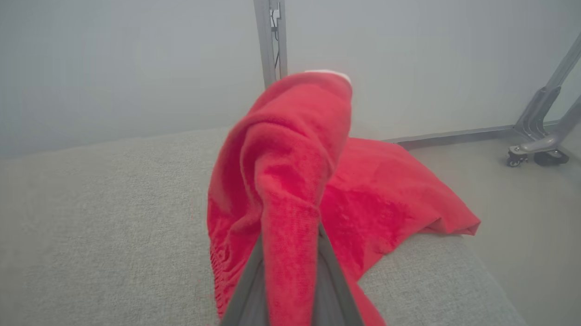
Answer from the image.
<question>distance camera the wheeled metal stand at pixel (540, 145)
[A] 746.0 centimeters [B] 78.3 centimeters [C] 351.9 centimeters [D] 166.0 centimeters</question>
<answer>[B] 78.3 centimeters</answer>
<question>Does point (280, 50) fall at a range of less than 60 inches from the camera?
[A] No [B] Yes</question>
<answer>[B] Yes</answer>
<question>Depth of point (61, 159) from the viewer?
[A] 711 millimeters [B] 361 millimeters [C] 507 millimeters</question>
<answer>[B] 361 millimeters</answer>
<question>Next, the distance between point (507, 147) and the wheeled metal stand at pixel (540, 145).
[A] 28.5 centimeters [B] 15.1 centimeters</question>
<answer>[B] 15.1 centimeters</answer>
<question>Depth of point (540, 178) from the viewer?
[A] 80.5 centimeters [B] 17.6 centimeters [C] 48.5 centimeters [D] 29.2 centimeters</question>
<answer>[A] 80.5 centimeters</answer>
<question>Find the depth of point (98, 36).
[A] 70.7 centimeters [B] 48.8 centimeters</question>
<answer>[B] 48.8 centimeters</answer>
